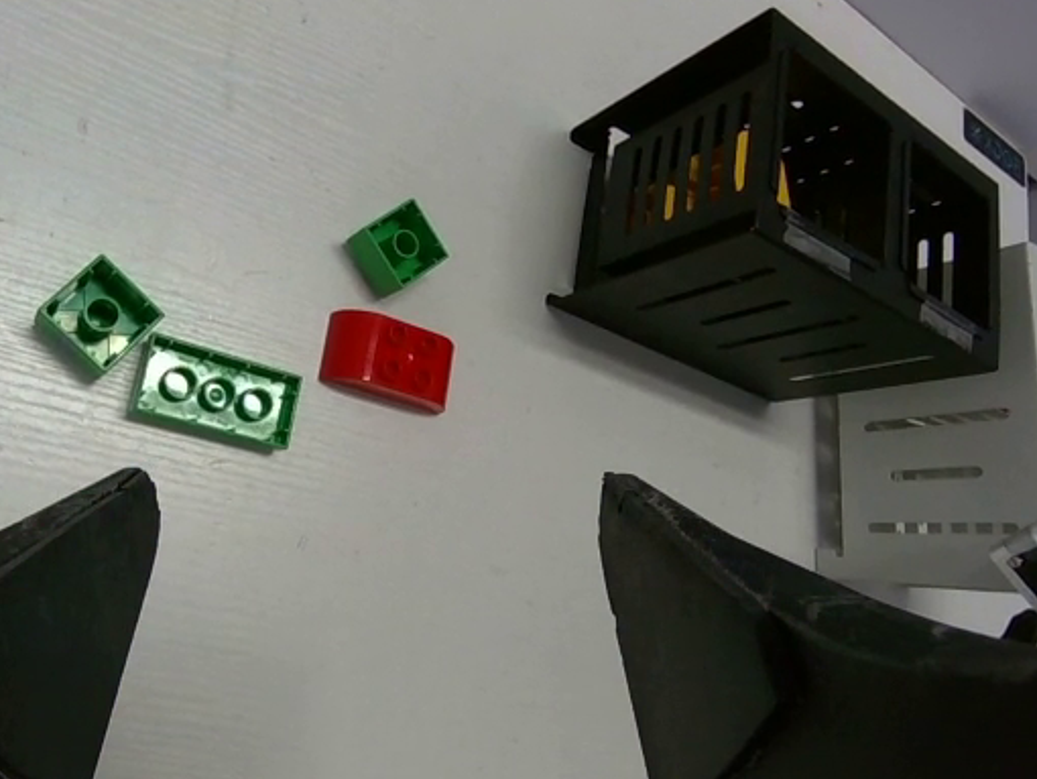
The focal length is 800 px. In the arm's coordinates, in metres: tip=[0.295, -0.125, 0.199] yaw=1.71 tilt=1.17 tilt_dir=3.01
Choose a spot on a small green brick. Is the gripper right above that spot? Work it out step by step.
Small green brick: pixel (399, 249)
Spot straight below the gripper: (133, 527)
Error right in the image ≈ 0.107 m
Error up in the image ≈ 0.129 m
Image right, in the arm's axes = (cos(yaw), sin(yaw)) = (cos(1.71), sin(1.71)) = (-0.139, 0.990)
Image up, in the arm's axes = (-sin(yaw), cos(yaw)) = (-0.990, -0.139)
Move = error right · image right + error up · image up = 0.107 · (-0.139, 0.990) + 0.129 · (-0.990, -0.139) = (-0.143, 0.088) m
Target = tip + move = (0.295, -0.125) + (-0.143, 0.088) = (0.152, -0.037) m
Length of the move = √((-0.143)² + 0.088²) = 0.168 m
Lined up (within 0.02 m)? 0.168 ≥ 0.02, so no
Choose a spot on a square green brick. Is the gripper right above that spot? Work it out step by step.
Square green brick: pixel (100, 316)
Spot straight below the gripper: (133, 527)
Error right in the image ≈ -0.019 m
Error up in the image ≈ 0.078 m
Image right, in the arm's axes = (cos(yaw), sin(yaw)) = (cos(1.71), sin(1.71)) = (-0.139, 0.990)
Image up, in the arm's axes = (-sin(yaw), cos(yaw)) = (-0.990, -0.139)
Move = error right · image right + error up · image up = -0.019 · (-0.139, 0.990) + 0.078 · (-0.990, -0.139) = (-0.075, -0.030) m
Target = tip + move = (0.295, -0.125) + (-0.075, -0.030) = (0.220, -0.155) m
Length of the move = √((-0.075)² + (-0.030)²) = 0.081 m
Lined up (within 0.02 m)? 0.081 ≥ 0.02, so no
